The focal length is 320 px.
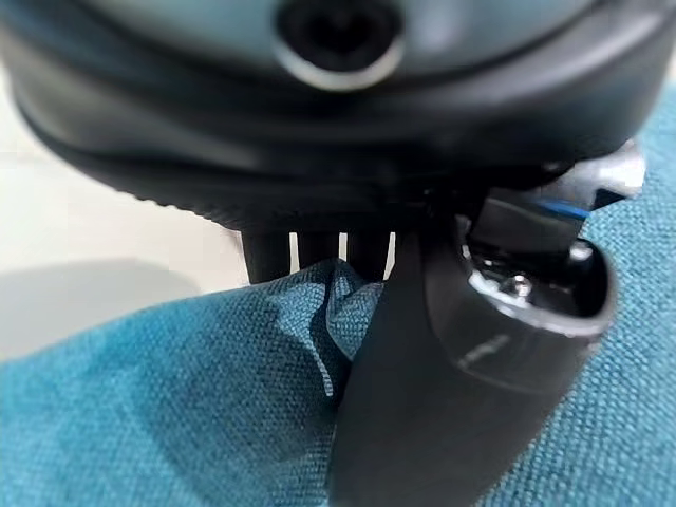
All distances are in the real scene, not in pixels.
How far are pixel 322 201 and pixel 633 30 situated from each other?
0.184 feet

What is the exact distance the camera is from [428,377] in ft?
0.20

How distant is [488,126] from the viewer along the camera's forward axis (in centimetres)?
5.3

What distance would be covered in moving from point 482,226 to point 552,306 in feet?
0.06

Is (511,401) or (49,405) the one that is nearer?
(511,401)

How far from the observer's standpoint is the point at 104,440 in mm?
78

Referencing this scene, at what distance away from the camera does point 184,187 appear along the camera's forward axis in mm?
63

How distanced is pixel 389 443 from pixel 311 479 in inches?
0.98

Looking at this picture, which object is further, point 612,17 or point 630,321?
point 630,321

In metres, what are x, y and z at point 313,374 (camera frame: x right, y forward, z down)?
(-0.010, 0.079, 0.027)

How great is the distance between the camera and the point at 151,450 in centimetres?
7.6

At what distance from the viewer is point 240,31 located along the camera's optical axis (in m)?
0.04

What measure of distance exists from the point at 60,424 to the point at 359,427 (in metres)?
0.08

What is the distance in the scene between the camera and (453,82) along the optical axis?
49 mm

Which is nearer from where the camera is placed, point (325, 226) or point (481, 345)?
point (481, 345)

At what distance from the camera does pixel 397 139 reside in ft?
0.17

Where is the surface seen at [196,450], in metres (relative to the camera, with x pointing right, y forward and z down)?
(-0.037, 0.076, 0.044)

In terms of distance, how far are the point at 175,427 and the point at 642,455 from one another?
108mm

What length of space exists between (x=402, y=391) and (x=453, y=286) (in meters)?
0.03

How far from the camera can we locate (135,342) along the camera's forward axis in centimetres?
8.6

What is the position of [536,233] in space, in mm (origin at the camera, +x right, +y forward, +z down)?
(35, 61, -6)
